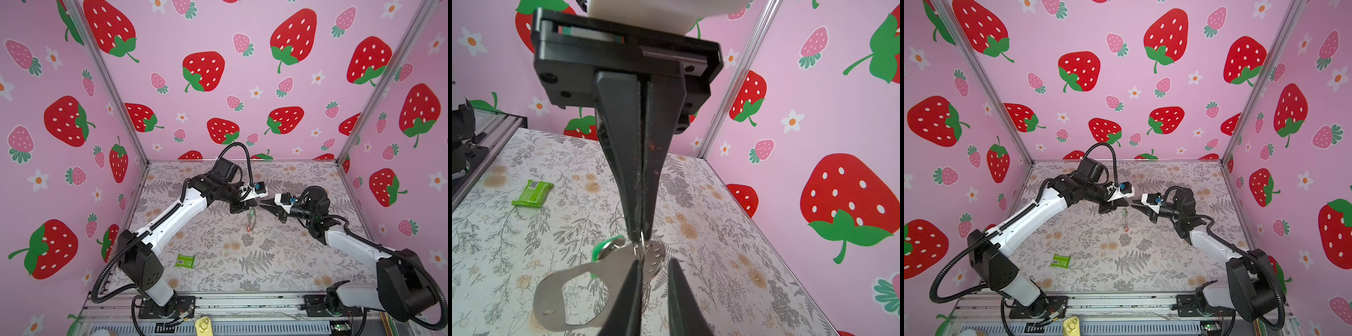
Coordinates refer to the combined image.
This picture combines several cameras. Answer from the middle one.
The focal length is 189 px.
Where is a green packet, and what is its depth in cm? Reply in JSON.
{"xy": [533, 193], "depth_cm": 39.9}
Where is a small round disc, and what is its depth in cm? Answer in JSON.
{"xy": [655, 255], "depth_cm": 11.9}
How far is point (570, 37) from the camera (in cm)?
8.4
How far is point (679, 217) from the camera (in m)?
0.501
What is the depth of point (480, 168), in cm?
42.1
